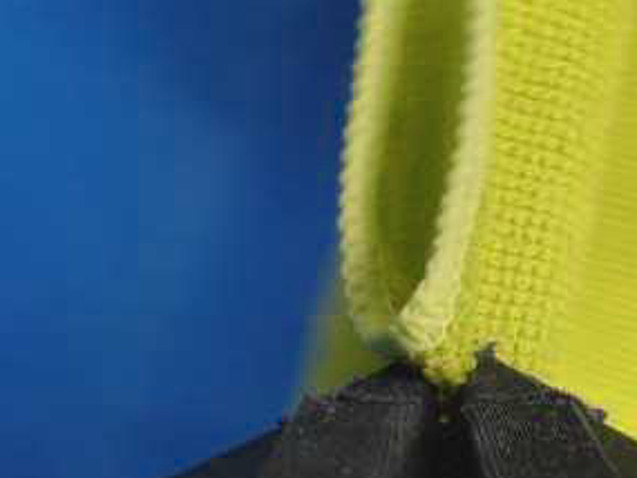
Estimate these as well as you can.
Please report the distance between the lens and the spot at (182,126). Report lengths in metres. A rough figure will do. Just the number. 0.23
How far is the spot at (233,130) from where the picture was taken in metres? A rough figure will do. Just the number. 0.23
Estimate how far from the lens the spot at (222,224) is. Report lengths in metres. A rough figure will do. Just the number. 0.22
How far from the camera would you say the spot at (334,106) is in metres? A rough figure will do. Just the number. 0.23
